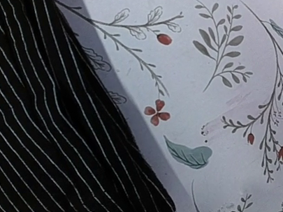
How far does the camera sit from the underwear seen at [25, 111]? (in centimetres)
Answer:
10.4 cm
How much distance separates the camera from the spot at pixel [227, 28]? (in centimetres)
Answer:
12.6 cm
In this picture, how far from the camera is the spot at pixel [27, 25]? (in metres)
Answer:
0.102 m
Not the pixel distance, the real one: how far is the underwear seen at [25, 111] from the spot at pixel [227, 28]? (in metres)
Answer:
0.117 m
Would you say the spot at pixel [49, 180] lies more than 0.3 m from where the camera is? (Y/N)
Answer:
N
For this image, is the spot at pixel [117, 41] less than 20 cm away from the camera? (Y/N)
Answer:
Y
